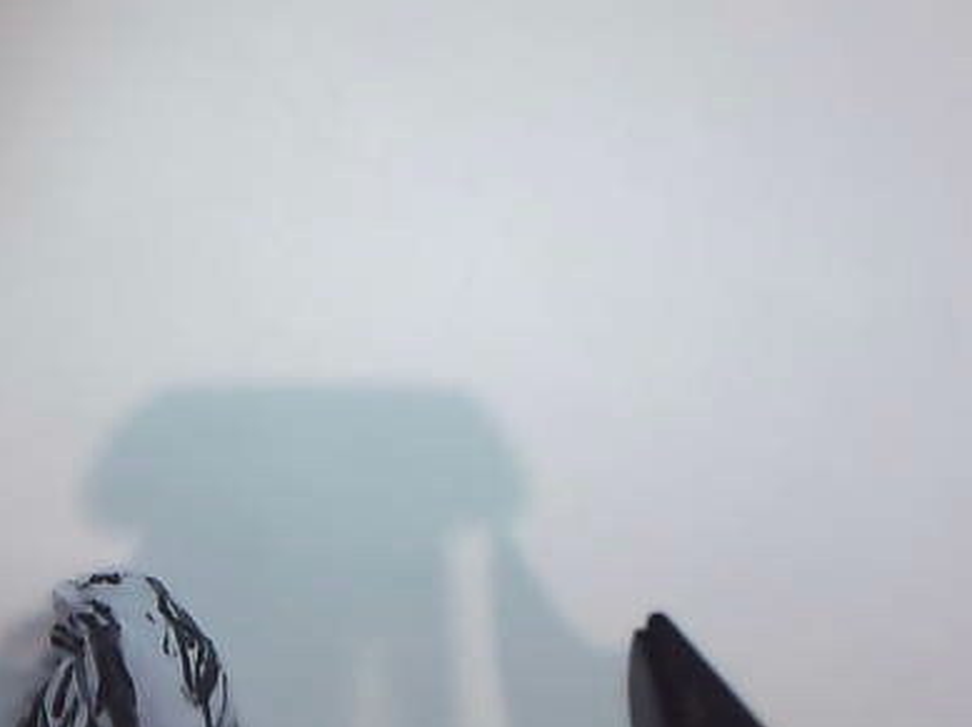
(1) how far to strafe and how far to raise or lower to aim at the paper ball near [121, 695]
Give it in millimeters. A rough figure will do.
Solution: left by 41 mm, down by 89 mm
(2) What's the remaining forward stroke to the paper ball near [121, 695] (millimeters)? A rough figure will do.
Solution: 59 mm
